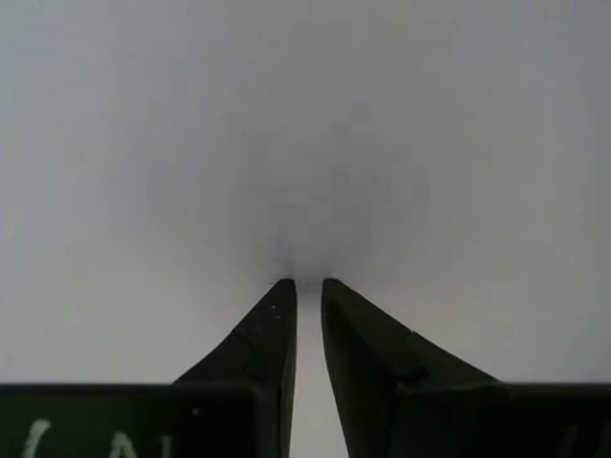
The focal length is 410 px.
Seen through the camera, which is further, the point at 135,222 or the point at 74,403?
the point at 135,222

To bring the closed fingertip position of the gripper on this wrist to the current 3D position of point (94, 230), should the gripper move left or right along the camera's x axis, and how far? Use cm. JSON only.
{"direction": "left", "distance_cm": 5.1}

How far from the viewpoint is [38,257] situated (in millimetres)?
95

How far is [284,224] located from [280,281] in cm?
1.6

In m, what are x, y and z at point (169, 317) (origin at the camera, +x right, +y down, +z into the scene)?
(-0.035, 0.023, 0.105)

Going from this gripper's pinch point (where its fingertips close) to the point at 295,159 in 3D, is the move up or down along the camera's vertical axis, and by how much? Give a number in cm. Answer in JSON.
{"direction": "up", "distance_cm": 3.5}

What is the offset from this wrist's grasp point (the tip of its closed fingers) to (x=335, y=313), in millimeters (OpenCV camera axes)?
(5, -2, -19)

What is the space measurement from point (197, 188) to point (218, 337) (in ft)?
0.138

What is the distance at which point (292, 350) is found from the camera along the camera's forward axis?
0.079 metres

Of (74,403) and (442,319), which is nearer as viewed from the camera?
(74,403)

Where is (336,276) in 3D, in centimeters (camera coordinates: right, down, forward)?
(0.8, 1.2, 10.4)

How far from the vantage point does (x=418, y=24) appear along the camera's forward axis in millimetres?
82

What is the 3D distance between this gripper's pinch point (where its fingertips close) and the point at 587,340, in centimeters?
7.7

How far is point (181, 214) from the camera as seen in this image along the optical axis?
0.307 ft

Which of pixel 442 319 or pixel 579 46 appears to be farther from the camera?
pixel 442 319

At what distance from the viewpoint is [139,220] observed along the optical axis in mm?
93

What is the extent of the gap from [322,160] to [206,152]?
0.083ft

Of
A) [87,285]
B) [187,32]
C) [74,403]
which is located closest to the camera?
[74,403]

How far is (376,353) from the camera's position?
68 millimetres

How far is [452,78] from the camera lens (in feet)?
0.284

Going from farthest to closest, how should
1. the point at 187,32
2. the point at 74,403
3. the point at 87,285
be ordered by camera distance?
the point at 87,285 > the point at 187,32 > the point at 74,403

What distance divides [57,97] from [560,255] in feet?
0.398

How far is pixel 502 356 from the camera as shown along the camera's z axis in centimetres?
11.8

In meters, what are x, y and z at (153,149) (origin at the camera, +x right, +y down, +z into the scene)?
(-0.033, -0.017, 0.087)

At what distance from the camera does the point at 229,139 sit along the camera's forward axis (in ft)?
0.288

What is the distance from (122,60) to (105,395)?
0.228ft

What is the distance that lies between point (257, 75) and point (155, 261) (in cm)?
5.0
